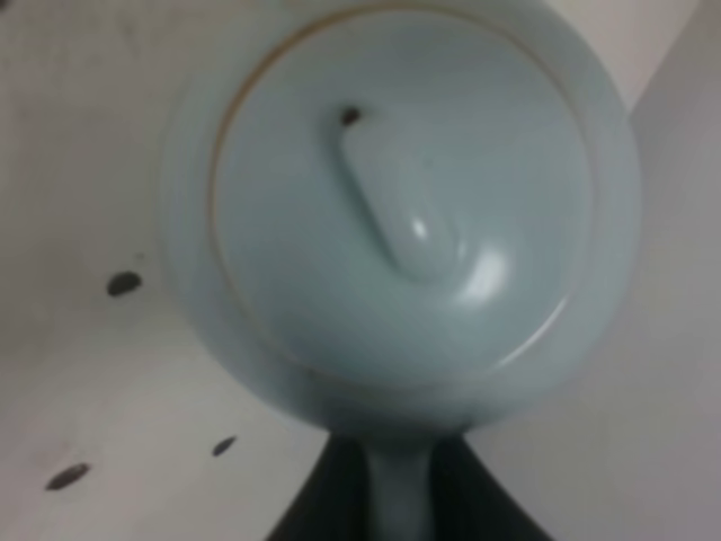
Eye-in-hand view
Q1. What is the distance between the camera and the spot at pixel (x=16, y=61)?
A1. 15.2 centimetres

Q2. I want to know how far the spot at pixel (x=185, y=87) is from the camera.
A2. 17.9 centimetres

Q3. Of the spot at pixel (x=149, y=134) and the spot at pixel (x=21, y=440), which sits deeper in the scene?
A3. the spot at pixel (x=21, y=440)

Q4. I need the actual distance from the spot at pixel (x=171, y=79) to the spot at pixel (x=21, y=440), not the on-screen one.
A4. 12.3 centimetres

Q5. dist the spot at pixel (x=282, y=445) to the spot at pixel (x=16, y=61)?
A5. 22.9 centimetres

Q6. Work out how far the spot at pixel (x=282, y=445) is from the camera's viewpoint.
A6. 33.7 centimetres

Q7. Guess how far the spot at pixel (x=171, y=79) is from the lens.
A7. 18.1 centimetres

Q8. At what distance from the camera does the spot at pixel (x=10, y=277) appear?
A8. 18.2 centimetres

